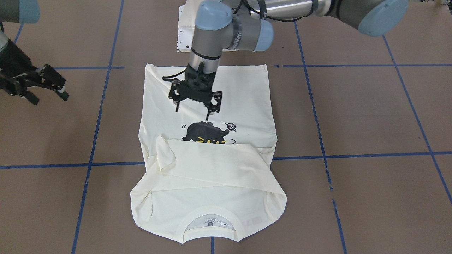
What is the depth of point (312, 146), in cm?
87.4
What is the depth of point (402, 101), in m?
0.97
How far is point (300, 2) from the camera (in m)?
0.71
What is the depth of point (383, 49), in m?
1.08
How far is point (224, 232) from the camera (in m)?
0.73
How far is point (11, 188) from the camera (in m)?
0.77
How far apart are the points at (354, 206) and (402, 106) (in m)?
0.48
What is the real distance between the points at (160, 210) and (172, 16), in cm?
84.5
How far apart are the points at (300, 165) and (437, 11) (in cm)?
111.2
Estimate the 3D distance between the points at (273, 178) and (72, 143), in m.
0.69
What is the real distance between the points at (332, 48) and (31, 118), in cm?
122.0
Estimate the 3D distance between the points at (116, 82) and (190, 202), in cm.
55.5
